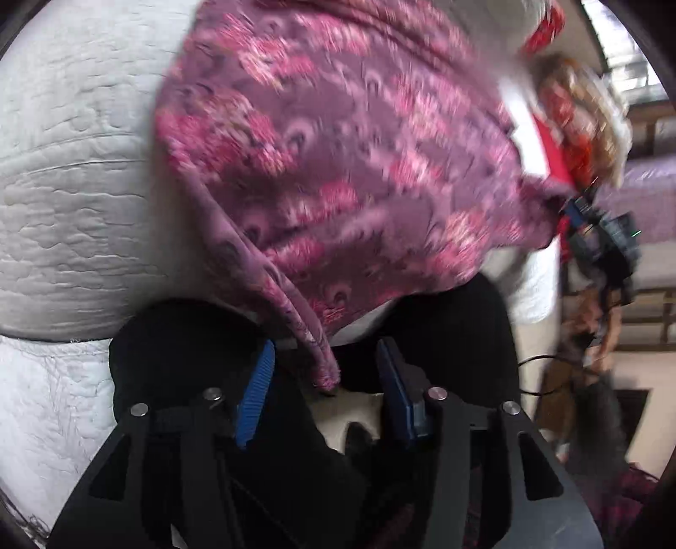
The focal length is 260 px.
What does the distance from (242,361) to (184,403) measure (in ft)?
0.14

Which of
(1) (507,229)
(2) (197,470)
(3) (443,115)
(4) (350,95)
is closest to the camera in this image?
(2) (197,470)

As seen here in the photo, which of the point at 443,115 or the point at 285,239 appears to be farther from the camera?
the point at 443,115

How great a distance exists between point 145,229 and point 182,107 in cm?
7.1

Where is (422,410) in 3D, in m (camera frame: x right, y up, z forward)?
(0.029, -0.041, 0.069)

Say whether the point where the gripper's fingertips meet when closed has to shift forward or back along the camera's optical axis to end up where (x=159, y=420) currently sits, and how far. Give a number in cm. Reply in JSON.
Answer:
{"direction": "back", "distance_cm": 7.0}

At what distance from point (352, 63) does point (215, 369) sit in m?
0.23

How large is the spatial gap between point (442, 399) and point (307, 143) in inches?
5.49

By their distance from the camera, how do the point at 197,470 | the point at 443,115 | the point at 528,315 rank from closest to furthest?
1. the point at 197,470
2. the point at 443,115
3. the point at 528,315

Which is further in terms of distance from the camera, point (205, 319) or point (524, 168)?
point (524, 168)

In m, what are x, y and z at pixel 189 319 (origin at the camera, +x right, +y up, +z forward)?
(-0.088, -0.027, 0.146)

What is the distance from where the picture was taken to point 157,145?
10.3cm

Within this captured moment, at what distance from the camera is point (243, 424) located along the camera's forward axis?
0.232 feet

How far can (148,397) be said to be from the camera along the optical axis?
0.10 m

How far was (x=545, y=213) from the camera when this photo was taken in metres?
0.25

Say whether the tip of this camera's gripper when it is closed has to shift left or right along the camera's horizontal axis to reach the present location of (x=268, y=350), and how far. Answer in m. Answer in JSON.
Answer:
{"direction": "left", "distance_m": 0.027}

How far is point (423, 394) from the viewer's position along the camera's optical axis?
2.95 inches

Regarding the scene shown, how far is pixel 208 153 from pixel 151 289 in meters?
0.09

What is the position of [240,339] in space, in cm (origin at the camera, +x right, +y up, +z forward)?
(-5.5, -3.9, 15.1)

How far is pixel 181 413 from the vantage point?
0.07 m

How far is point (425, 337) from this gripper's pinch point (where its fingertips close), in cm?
10.2

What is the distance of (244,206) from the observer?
0.443 ft

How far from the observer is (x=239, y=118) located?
0.382 feet

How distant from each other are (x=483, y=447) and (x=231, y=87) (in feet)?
0.66

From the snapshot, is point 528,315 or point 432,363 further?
point 528,315

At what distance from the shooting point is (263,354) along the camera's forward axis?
0.11 meters

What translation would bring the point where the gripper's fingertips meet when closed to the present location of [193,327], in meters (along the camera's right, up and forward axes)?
(-0.083, 0.004, 0.013)
